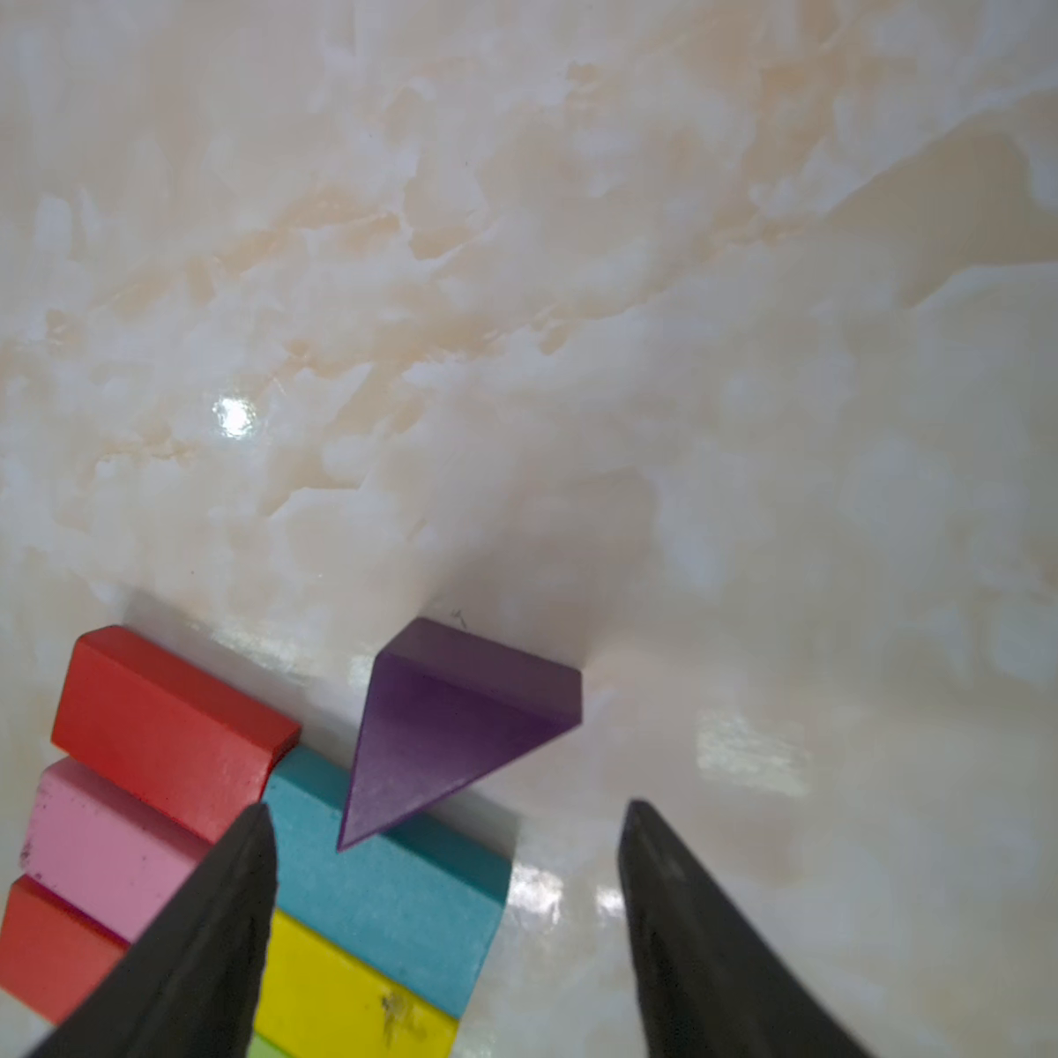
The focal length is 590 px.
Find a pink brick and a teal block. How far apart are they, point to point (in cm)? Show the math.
Pink brick: pixel (109, 853), depth ≈ 15.4 cm
Teal block: pixel (404, 897), depth ≈ 13.4 cm
Difference in the image plane ≈ 7.8 cm
Depth difference = 15.4 - 13.4 = 2.0 cm
Total distance = √(difference in the image plane² + depth difference²) = √(7.8² + 2.0²) = 8.1 cm
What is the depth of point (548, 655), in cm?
14.1
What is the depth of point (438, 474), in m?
0.145
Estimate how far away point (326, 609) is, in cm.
15.3
